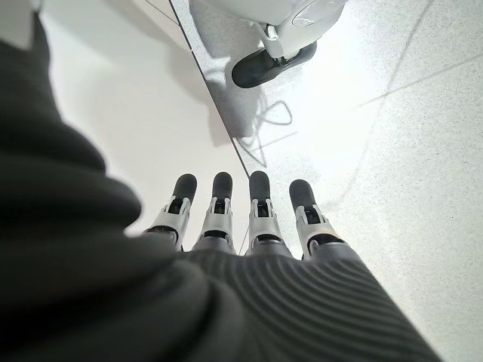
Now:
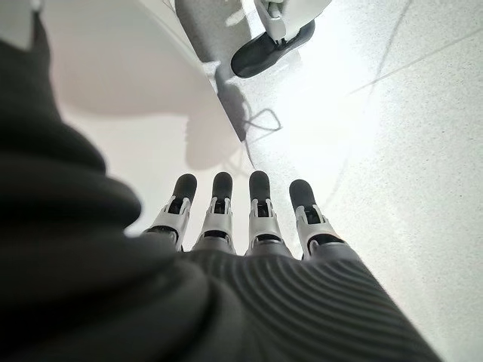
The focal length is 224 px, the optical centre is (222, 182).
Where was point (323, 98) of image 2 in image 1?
[320, 114]
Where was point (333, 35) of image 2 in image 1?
[333, 53]
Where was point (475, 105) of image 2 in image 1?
[471, 129]
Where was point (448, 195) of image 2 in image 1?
[440, 216]
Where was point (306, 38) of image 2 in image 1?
[308, 57]
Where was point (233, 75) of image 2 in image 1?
[233, 84]
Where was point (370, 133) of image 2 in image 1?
[365, 151]
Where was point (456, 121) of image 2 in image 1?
[452, 143]
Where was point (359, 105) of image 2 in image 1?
[356, 122]
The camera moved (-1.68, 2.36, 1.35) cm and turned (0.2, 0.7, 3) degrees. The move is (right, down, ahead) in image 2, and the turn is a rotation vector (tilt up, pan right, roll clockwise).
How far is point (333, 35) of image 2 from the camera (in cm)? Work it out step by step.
Match in image 1: (333, 53)
Lens distortion: small
Corrected for the turn = (333, 53) rotated by (-0.2, -0.7, -3) degrees = (323, 49)
Disparity in y = 49 − 35 = 14 px
Pixels from centre = 49 − 182 = -133 px
Depth = (focal length × move down − pixels from centre × move ahead) / disparity = (224 × 2.36 − (-133) × 1.35) / 14 = (528.64 − (-179.55)) / 14 = 708.19 / 14 = 50.6 cm
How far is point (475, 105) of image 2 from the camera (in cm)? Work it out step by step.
Match in image 1: (471, 129)
Lens distortion: too large to triangulate
Estimated depth ≈ 46.6 cm
